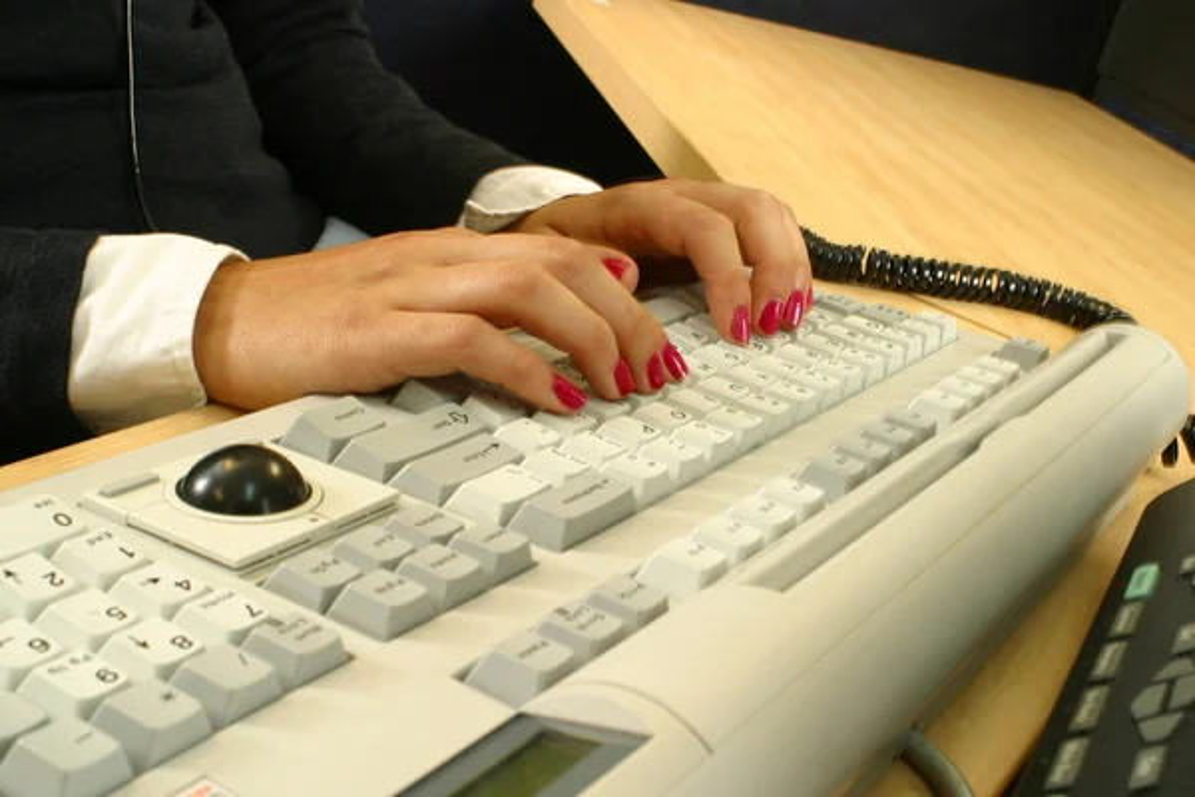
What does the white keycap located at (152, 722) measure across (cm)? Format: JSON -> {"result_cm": 1.5}
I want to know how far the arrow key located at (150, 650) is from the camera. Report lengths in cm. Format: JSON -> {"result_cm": 33.8}
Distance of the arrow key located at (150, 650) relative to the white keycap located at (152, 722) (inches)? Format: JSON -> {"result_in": 0.8}
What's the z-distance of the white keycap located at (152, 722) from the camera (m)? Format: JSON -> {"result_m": 0.322}
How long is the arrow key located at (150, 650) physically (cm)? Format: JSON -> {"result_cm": 1.9}
